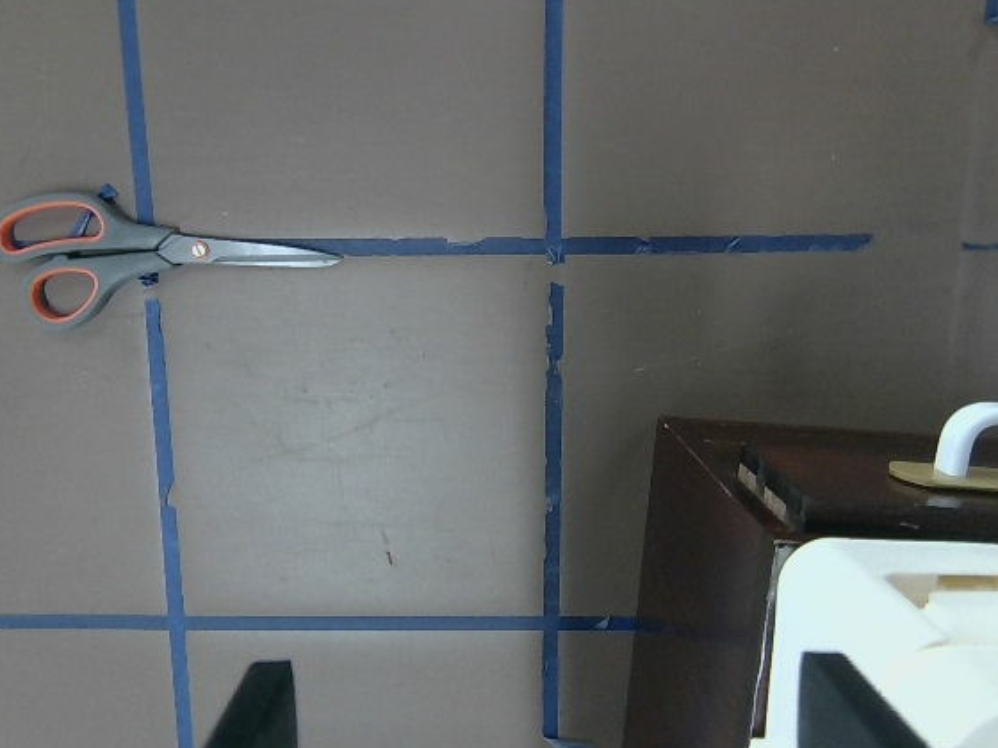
Question: Suppose a hand presses on the camera-view left side of the scissors seen at (122, 248) and shoves it sideways; will the scissors seen at (122, 248) go toward the gripper or away from the gripper?
Answer: Toward the gripper

Question: Should I tell a person facing the camera to turn to their left from the white handle seen at (973, 417) to find the scissors seen at (122, 248)?
Answer: No

Question: If arms enter from the left and right edges of the photo and the nearer arm always does the grasp, should the right arm take the white handle seen at (973, 417)?
Answer: Yes

